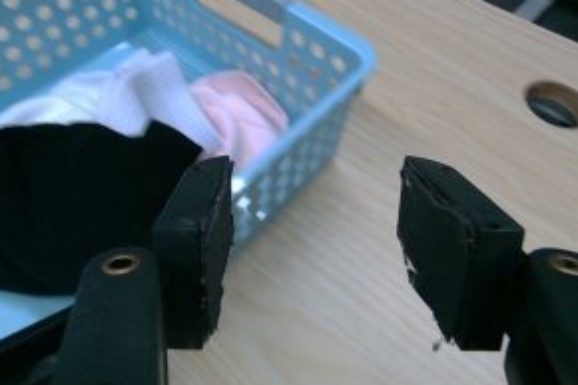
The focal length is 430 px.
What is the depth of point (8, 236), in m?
0.22
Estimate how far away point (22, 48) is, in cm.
28.3
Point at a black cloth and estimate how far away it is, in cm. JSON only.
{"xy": [78, 180], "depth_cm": 22.6}
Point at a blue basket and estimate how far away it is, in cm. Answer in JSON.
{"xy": [98, 0], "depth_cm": 30.7}
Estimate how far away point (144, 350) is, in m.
0.05
